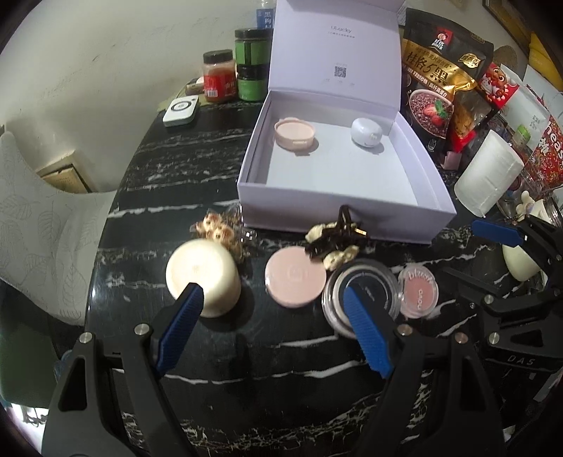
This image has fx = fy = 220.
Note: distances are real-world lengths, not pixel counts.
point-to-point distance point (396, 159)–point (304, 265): 246 mm
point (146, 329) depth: 67 mm
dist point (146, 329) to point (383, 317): 99 mm
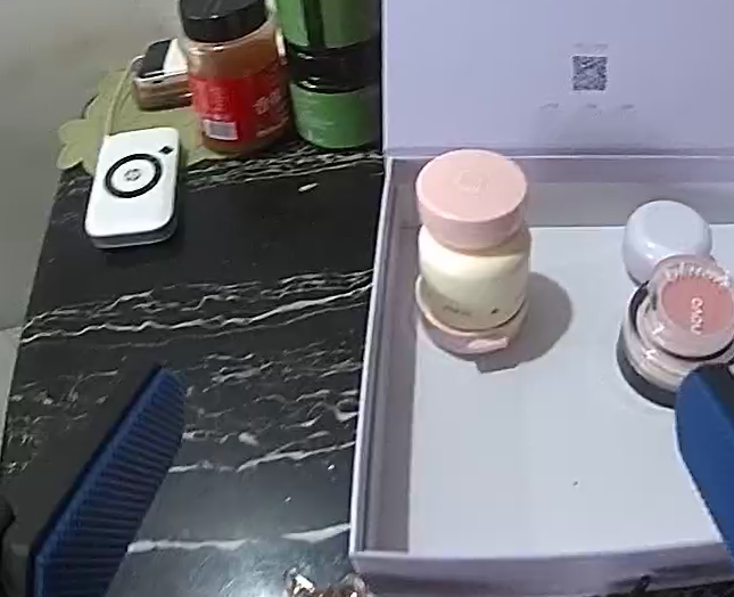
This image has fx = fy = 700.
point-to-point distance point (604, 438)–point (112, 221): 316 mm
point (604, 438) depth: 321 mm
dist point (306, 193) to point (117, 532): 374 mm
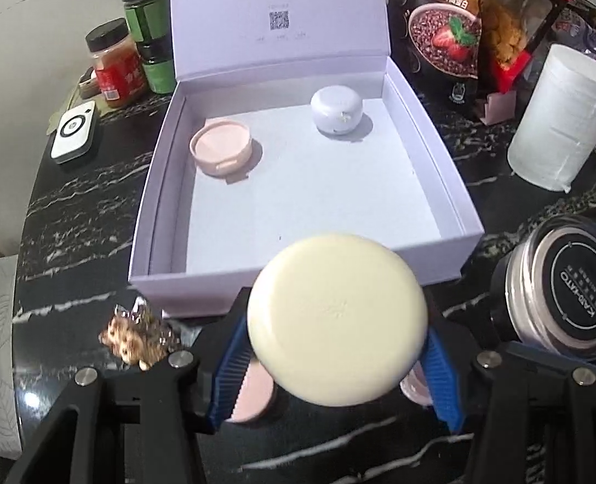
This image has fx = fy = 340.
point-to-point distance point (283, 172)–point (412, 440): 238 mm
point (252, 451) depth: 184 mm
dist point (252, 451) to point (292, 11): 372 mm
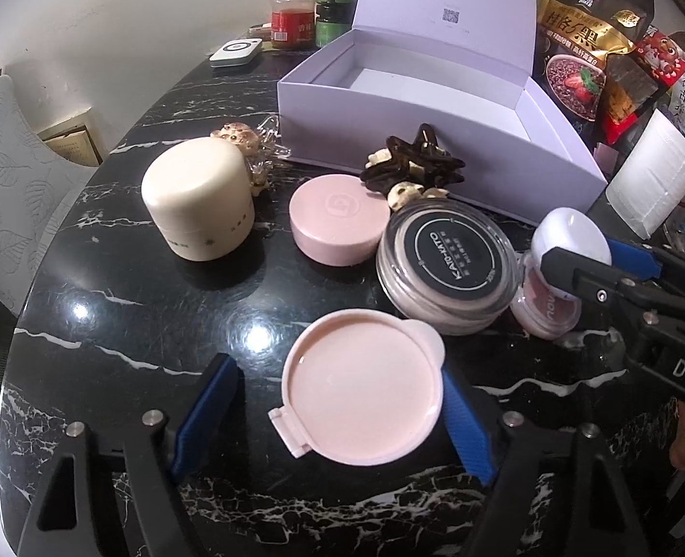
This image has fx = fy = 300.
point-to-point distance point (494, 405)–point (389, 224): 85 mm
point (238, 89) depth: 264 mm
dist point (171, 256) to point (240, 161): 68 mm
